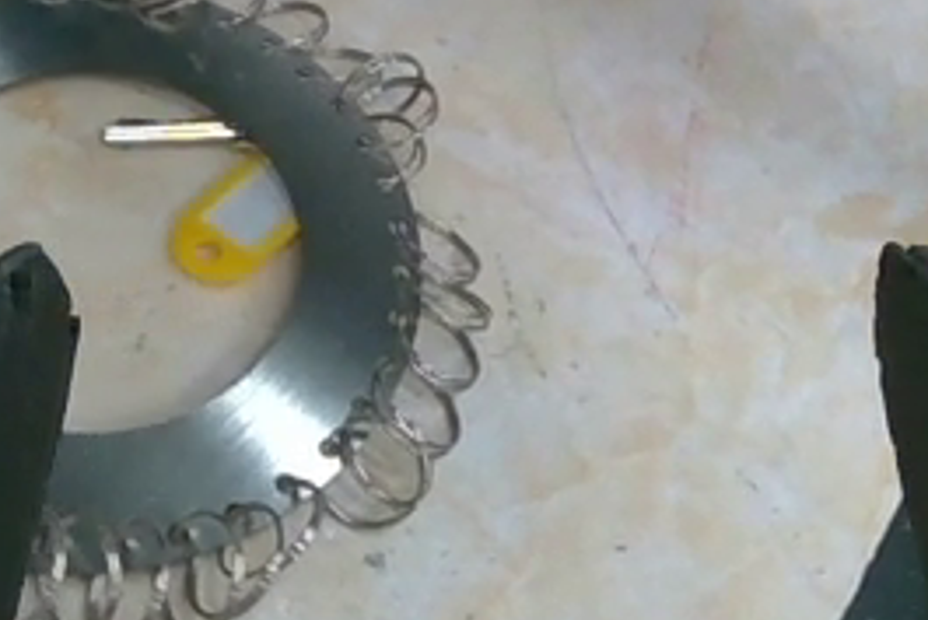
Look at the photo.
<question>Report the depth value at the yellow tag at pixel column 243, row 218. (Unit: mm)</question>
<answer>303 mm</answer>
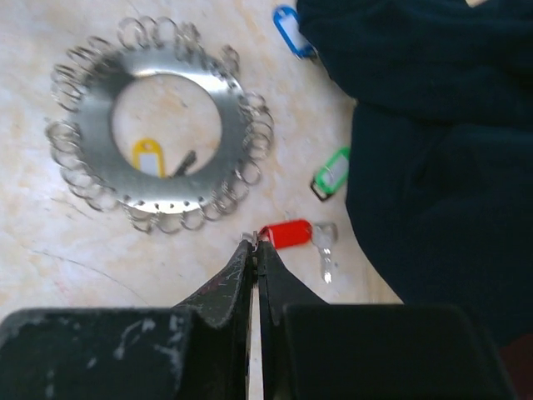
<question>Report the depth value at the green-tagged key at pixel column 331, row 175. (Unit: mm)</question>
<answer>292 mm</answer>
